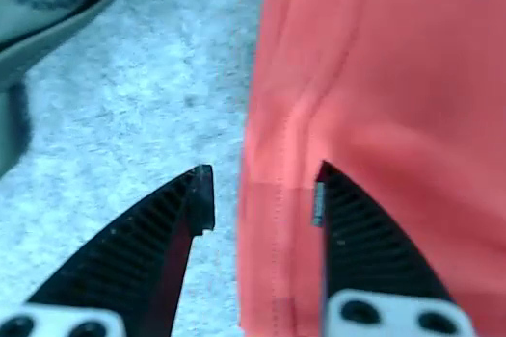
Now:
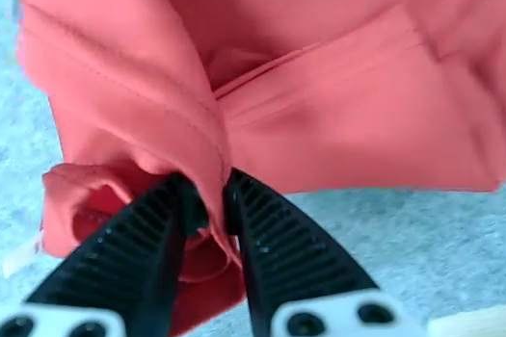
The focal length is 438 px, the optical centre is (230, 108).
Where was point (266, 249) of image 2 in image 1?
on the gripper
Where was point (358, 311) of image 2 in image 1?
on the gripper
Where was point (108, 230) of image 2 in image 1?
on the gripper
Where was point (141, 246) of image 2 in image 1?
on the gripper
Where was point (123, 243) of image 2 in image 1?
on the gripper
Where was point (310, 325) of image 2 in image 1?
on the gripper
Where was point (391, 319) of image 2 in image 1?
on the gripper
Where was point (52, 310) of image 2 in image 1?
on the gripper
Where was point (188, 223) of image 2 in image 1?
on the gripper
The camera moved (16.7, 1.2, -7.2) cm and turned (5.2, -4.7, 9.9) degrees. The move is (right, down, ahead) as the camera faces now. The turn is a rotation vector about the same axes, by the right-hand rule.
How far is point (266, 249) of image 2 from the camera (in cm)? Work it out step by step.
In image 1: it moves with the camera, so can't triangulate
Depth by eye ≈ 9.6 cm
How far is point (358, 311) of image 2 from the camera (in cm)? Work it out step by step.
In image 1: it moves with the camera, so can't triangulate
Depth by eye ≈ 7.6 cm
